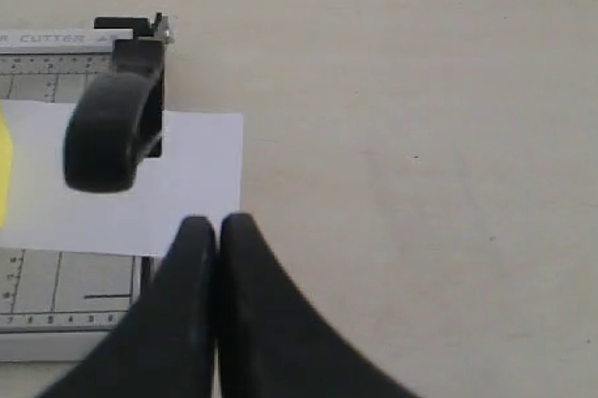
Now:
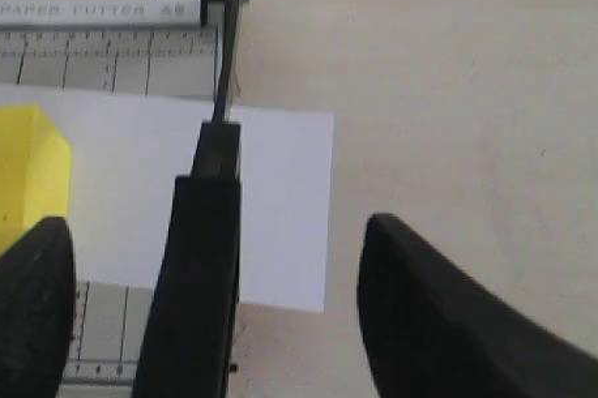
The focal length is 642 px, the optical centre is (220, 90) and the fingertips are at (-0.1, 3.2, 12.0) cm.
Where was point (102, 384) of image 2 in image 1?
[33, 332]
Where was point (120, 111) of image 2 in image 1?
[60, 115]
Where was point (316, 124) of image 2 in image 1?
[229, 121]
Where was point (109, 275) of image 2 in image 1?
[44, 245]
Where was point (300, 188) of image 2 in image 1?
[217, 167]
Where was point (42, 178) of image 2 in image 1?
out of view
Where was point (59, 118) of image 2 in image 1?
[3, 121]
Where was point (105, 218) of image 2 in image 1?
[42, 199]
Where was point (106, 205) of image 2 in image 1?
[44, 189]
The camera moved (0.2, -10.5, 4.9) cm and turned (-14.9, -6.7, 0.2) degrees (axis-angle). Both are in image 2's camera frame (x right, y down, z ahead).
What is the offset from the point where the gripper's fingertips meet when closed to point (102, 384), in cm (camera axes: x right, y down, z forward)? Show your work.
In image 1: (33, 332)
Lens distortion: small
Corrected for the turn = (33, 332) rotated by (14.9, 6.7, -0.2) degrees = (121, 151)
Parallax in y = 151 − 384 = -233 px
Pixels from centre = 151 − 90 = 61 px
Depth = (focal length × move down − pixels from centre × move ahead) / parallax = (642 × (-10.5) − 61 × 4.9) / (-233) = (-6741 − 298.9) / (-233) = -7039.9 / (-233) = 30.2 cm
Right of the camera = (x − centre x) × depth / focal length = (102 − 220) × 30.2 / 642 = -5.6 cm
Down from the camera = (y − centre y) × depth / focal length = (384 − 90) × 30.2 / 642 = 13.8 cm
Offset = (right, down, depth) − fingertips = (-5.6, 13.8, 30.2) − (-0.1, 3.2, 12.0) = (-5.5, 10.6, 18.2) cm
Would closing now pinch that exact spot? no
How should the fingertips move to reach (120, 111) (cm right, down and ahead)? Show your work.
In image 1: (60, 115)
Lens distortion: small
Corrected for the turn = (60, 115) rotated by (14.9, 6.7, -0.2) degrees = (135, -53)
Parallax in y = -53 − 111 = -164 px
Pixels from centre = -53 − 90 = -143 px
Depth = (focal length × move down − pixels from centre × move ahead) / parallax = (642 × (-10.5) − (-143) × 4.9) / (-164) = (-6741 − (-700.7)) / (-164) = -6040.3 / (-164) = 36.8 cm
Right of the camera = (x − centre x) × depth / focal length = (120 − 220) × 36.8 / 642 = -5.7 cm
Down from the camera = (y − centre y) × depth / focal length = (111 − 90) × 36.8 / 642 = 1.2 cm
Offset = (right, down, depth) − fingertips = (-5.7, 1.2, 36.8) − (-0.1, 3.2, 12.0) = (-5.6, -2.0, 24.8) cm
Would closing now pinch that exact spot? no
